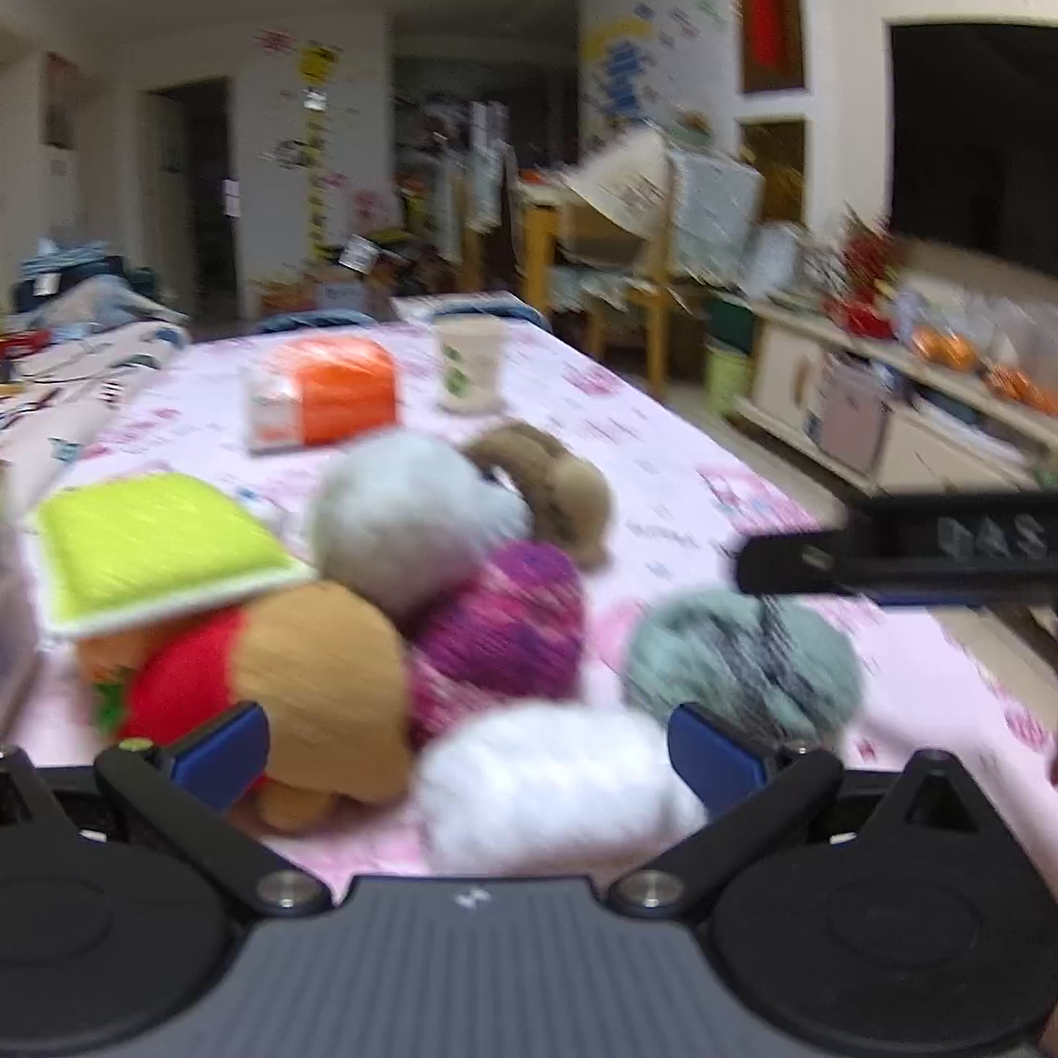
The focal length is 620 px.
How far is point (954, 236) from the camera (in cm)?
91.7
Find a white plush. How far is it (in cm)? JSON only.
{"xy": [408, 518], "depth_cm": 19.1}
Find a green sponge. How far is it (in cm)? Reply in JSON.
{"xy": [150, 548], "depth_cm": 16.9}
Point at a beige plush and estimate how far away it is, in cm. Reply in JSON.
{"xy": [316, 656], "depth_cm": 16.6}
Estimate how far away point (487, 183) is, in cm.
171.4
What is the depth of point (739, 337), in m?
1.549
